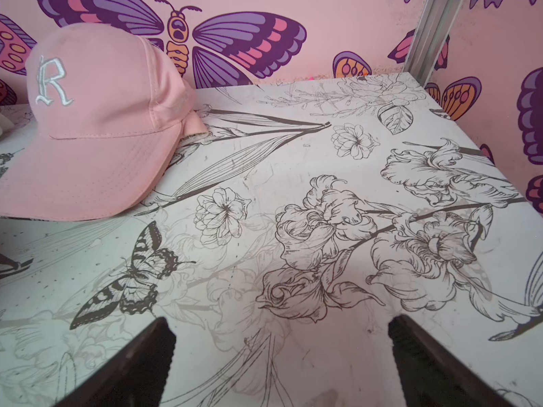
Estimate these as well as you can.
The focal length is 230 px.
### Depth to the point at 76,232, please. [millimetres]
226 millimetres or so.

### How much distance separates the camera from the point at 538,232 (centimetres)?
19.1 centimetres, roughly.

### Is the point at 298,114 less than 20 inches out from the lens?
yep

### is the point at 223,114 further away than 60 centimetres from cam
nope

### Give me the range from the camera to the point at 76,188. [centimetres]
About 20.6 centimetres from the camera.

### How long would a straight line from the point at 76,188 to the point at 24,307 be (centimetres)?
Best guess: 9.2 centimetres.

